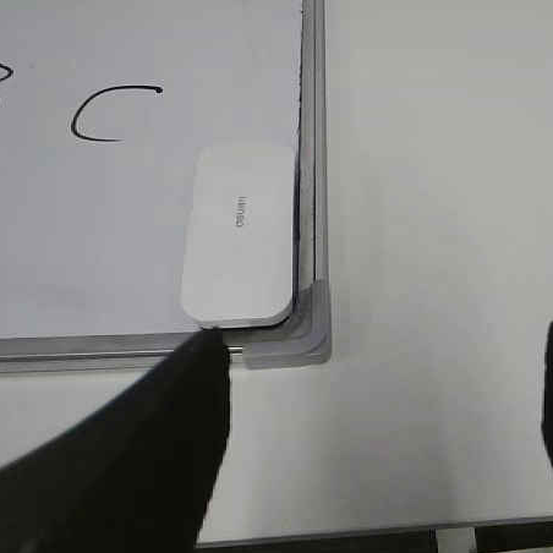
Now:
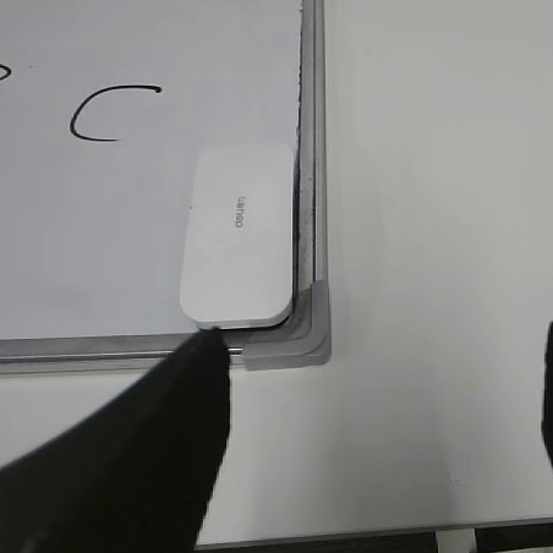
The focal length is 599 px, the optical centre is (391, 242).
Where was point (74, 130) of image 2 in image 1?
[75, 130]
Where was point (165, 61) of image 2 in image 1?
[166, 62]
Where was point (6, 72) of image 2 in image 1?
[8, 73]
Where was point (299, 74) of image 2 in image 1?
[299, 74]
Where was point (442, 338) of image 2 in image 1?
[442, 337]
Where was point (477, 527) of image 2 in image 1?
[477, 526]
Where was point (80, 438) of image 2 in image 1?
on the gripper
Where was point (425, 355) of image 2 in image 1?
[425, 354]
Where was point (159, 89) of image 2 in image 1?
[160, 90]
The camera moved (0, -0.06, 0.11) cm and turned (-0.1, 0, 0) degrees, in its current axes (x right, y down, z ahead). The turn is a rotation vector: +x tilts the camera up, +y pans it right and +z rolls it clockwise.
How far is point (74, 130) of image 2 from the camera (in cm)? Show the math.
In image 1: (75, 130)
Lens distortion: small
With the camera's turn undone = (75, 130) rotated by (0.1, 0, 0) degrees = (75, 129)
Shift in x = 75 - 74 = 1 px, too small to triangulate
Depth: about 42.1 cm
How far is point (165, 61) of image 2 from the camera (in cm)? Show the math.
In image 1: (166, 62)
Lens distortion: small
With the camera's turn undone = (166, 62) rotated by (0.1, 0, 0) degrees = (166, 61)
Shift in x = 166 - 165 = 1 px, too small to triangulate
Depth: about 46.6 cm
